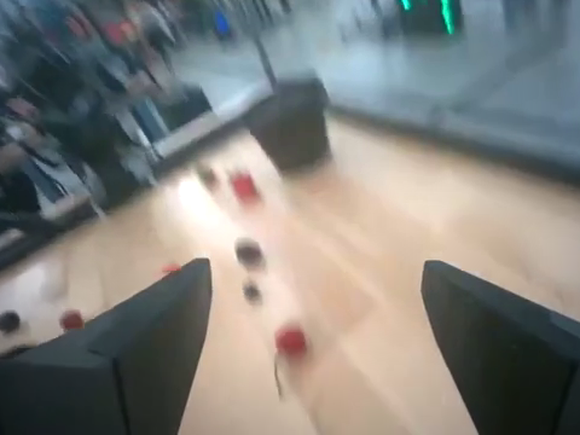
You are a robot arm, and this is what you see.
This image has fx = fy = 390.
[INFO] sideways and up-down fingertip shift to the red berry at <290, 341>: left: 0.9 cm and down: 14.8 cm
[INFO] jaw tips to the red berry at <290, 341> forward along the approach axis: 16.4 cm
